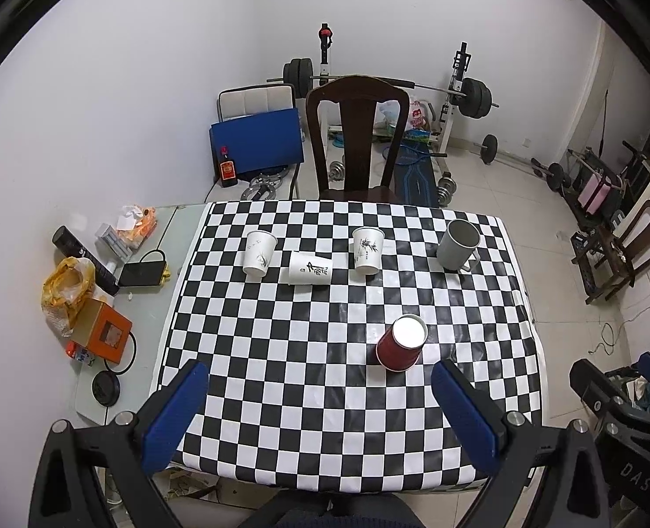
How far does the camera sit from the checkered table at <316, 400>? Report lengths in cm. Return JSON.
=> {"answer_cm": 43.6}
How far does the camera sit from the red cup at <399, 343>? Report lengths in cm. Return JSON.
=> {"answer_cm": 38.9}
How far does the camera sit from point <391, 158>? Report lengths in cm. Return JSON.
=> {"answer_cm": 110.1}
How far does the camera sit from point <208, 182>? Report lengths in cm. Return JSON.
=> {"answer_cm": 119.4}
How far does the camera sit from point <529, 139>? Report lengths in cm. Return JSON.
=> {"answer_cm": 186.1}
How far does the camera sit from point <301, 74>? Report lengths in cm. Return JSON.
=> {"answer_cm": 144.5}
